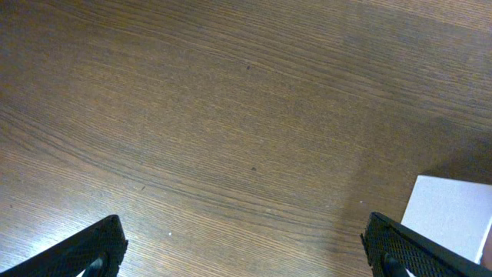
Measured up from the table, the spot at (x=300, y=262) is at 0.0 cm.
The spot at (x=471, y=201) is 7.7 cm above the table.
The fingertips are 18.2 cm off the table.
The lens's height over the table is 27.9 cm.
